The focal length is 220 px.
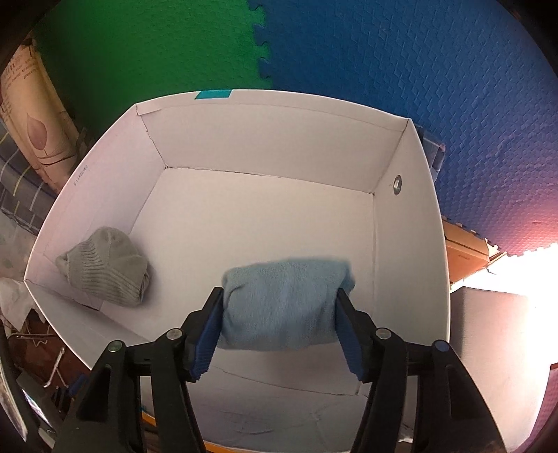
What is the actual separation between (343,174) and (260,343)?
0.208 m

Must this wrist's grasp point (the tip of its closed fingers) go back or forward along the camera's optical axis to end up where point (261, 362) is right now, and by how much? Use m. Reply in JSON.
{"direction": "forward", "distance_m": 0.044}

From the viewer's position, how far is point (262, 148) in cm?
23.7

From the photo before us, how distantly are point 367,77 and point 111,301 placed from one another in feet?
1.595

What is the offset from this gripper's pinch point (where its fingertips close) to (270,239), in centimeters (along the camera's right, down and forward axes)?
(-1.0, -3.3, 10.0)

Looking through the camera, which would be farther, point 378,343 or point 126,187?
point 126,187

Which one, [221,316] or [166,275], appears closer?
[221,316]

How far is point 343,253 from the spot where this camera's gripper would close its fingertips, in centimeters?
11.5

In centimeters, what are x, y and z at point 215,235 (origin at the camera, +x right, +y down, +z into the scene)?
(-7.1, -0.1, 23.3)

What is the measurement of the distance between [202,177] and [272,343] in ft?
0.781

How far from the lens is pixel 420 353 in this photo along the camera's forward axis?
6.3 cm

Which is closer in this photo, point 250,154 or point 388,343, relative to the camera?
point 388,343

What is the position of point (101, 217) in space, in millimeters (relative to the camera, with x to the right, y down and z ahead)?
(-203, -21, 185)

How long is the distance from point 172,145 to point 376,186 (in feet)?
0.901

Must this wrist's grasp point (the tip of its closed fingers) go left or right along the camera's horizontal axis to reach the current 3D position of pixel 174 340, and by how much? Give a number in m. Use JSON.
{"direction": "left", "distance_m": 0.041}

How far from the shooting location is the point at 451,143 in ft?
1.015

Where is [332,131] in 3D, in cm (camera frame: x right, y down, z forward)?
(5.5, -10.6, 19.9)

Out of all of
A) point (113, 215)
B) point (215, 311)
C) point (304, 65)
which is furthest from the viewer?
point (304, 65)

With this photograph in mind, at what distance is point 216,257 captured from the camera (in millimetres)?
221

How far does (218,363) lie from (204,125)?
25.8 centimetres

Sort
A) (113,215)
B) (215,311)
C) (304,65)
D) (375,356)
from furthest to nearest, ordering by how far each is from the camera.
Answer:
(304,65) → (113,215) → (215,311) → (375,356)

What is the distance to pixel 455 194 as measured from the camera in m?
0.411

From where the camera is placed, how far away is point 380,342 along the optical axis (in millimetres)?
69

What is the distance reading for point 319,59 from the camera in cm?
27.4

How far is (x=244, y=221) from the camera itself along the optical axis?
0.790 ft

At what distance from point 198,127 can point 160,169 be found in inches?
3.94

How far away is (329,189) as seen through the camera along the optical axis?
0.259 meters
